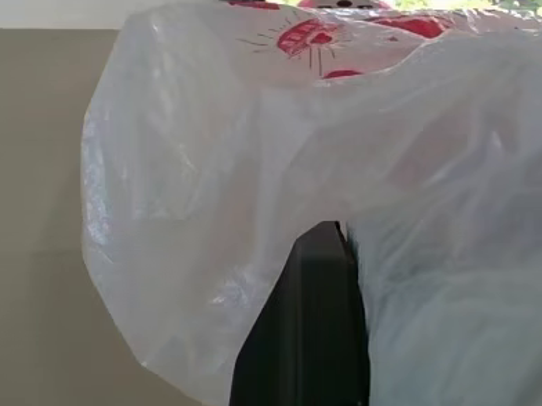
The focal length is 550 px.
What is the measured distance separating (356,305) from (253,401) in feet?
0.06

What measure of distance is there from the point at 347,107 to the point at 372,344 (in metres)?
0.06

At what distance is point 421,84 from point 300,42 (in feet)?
0.21

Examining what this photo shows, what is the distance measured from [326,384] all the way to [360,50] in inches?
4.82

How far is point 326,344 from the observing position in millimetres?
65

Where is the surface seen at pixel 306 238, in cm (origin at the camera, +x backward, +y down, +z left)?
(-8.3, 0.5, -0.5)

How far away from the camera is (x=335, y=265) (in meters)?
0.07

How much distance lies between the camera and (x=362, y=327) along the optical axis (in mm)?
68

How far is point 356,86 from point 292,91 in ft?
0.06

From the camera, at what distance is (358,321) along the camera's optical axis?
6.8 centimetres

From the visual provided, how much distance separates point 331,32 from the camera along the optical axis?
171 mm

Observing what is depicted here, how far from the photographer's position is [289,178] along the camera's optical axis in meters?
0.12

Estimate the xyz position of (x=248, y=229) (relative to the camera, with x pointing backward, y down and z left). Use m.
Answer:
(-0.125, 0.006, 0.005)

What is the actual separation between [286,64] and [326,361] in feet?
0.34

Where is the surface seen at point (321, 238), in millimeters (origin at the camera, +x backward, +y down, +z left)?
(-82, 5, -8)

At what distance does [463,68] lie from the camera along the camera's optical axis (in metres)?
0.10

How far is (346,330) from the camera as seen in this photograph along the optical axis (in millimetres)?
66

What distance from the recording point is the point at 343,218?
101 mm
